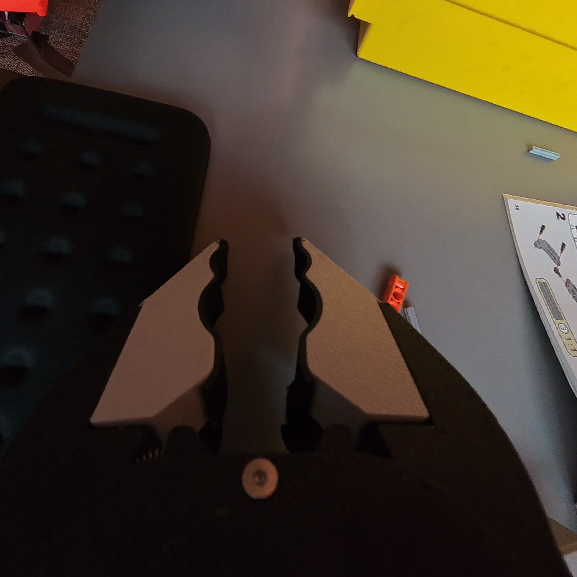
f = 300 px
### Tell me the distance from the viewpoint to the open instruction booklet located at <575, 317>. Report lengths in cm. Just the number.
19.4

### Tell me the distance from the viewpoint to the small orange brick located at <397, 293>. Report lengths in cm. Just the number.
16.8

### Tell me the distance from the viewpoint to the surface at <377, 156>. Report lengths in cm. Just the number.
19.7

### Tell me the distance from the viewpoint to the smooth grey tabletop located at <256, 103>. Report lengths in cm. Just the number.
18.1

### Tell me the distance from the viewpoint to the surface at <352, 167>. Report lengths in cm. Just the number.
18.9

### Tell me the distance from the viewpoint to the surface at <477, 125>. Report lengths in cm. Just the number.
22.9

